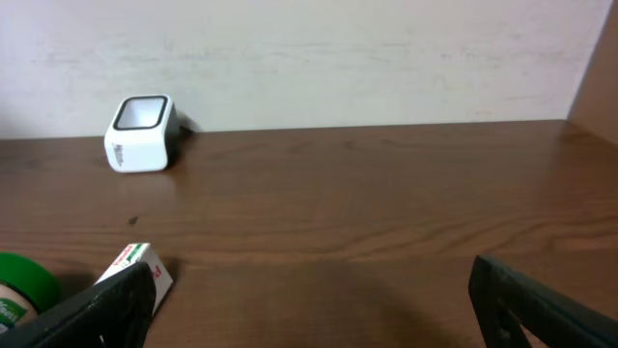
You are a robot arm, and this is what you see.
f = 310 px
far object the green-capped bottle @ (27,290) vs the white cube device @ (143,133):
white cube device
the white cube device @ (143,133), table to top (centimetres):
8.7
